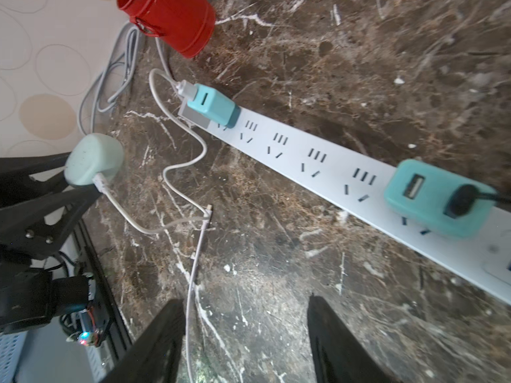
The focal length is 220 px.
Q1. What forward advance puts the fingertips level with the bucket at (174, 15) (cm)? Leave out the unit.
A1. 32.7

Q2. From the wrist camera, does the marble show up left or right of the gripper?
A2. right

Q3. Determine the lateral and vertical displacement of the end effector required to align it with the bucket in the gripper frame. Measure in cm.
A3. left 10.6 and up 14.7

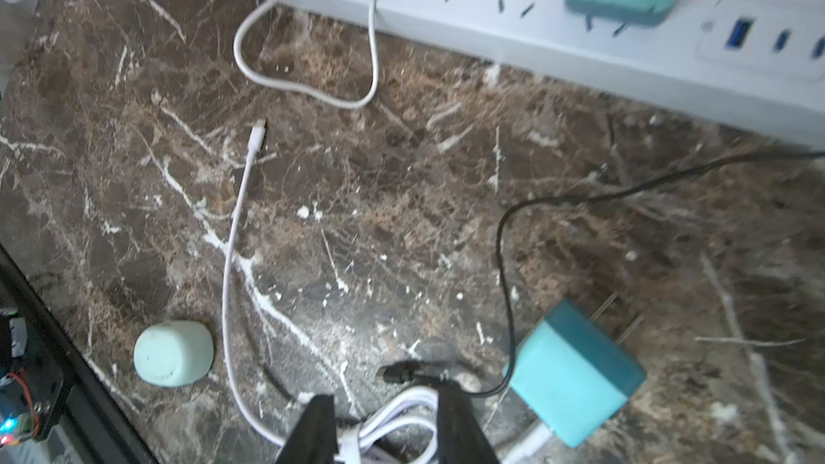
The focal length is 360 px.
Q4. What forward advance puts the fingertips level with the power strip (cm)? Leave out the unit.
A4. 8.4

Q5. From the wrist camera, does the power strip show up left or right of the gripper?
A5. right

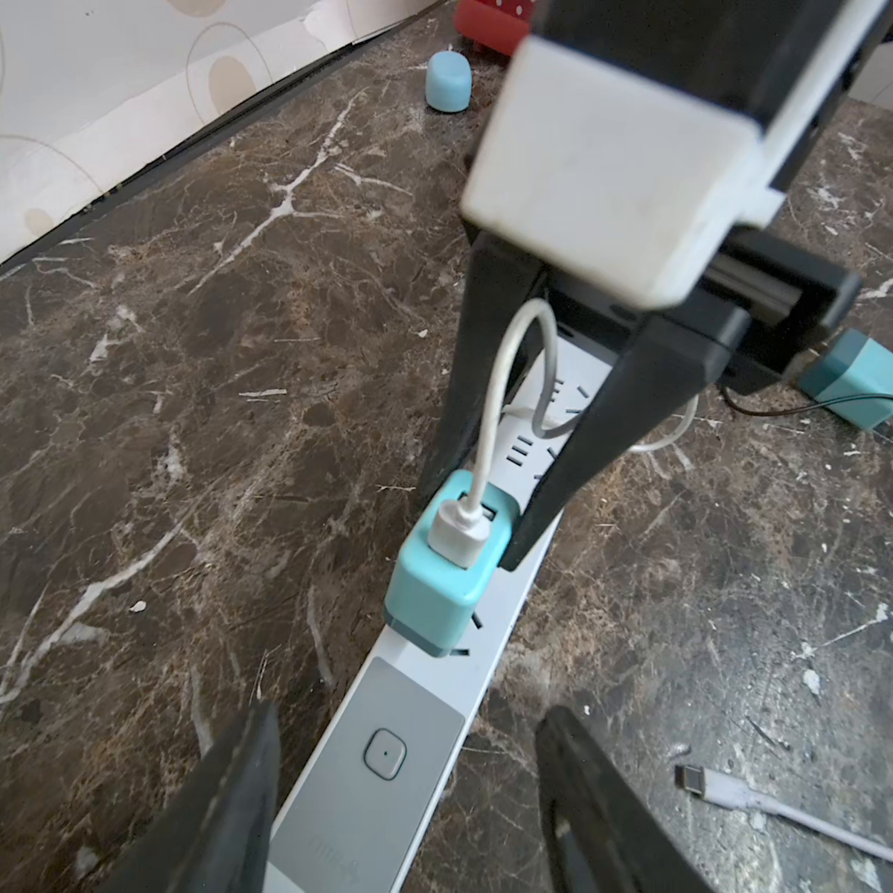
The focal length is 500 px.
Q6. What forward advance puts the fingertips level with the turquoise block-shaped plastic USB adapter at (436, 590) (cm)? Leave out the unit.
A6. 4.3

